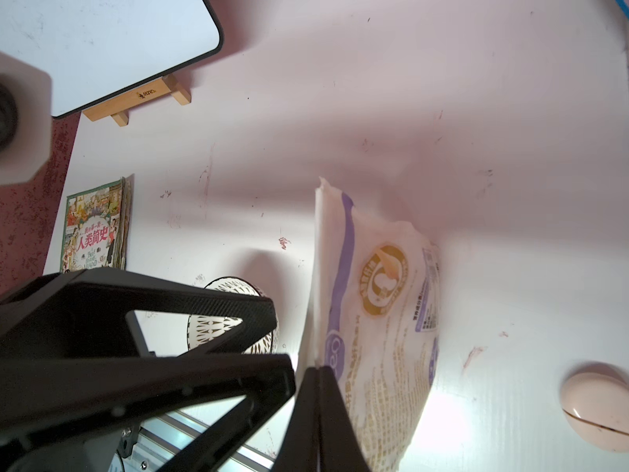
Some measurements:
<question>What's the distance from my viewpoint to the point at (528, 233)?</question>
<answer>Estimated at 0.249 metres.</answer>
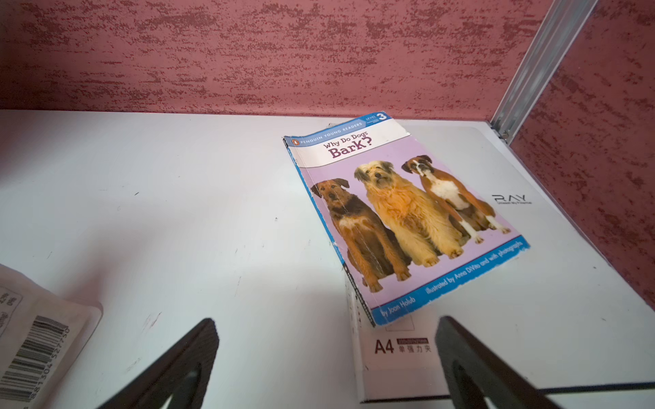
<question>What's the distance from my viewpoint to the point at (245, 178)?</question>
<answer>Estimated at 0.294 metres.</answer>
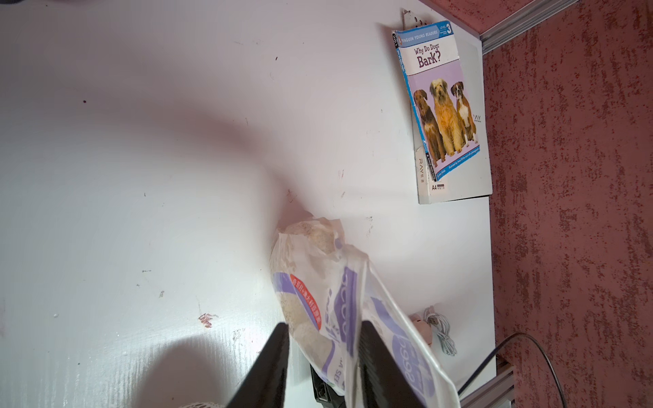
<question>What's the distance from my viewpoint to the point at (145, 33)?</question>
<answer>Estimated at 0.222 metres.</answer>
